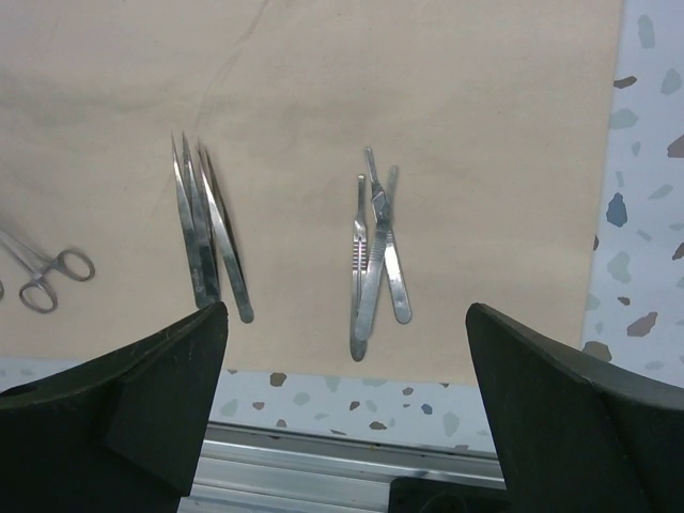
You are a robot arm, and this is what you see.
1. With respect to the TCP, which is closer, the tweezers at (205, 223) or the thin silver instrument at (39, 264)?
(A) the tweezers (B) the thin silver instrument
A
